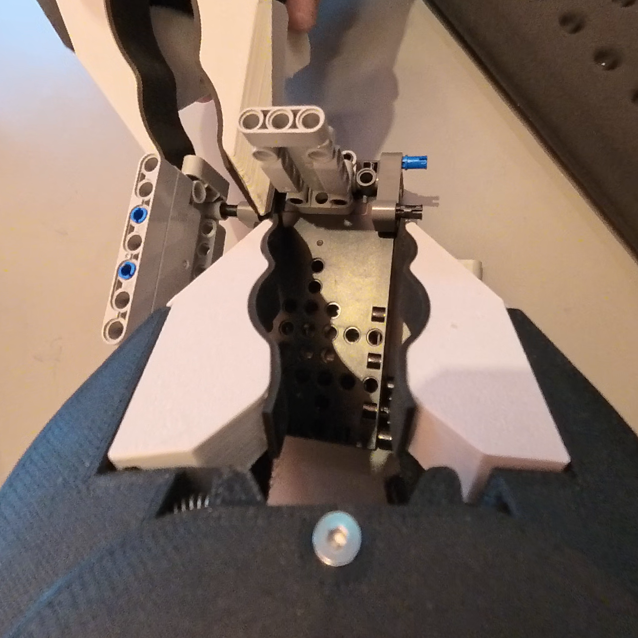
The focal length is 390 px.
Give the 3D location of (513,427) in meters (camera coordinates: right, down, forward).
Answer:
(0.033, 0.018, 0.068)

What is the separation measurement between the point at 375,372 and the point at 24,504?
93 mm

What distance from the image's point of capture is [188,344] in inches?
3.37

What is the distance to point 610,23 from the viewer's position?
134 millimetres

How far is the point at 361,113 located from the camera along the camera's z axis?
177 millimetres

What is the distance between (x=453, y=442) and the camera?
6.7 cm

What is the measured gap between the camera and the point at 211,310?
9.4cm

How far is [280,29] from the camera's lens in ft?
0.34

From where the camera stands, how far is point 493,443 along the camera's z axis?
0.216 ft

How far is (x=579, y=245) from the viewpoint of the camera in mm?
147

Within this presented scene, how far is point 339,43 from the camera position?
185 millimetres

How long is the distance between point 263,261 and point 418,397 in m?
0.06

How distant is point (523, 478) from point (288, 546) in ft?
0.12

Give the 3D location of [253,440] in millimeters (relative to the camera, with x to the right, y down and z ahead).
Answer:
(-11, 21, 74)

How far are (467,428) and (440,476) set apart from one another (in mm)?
11

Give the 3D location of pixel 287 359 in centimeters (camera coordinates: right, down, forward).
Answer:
(-1.0, 1.3, 13.9)
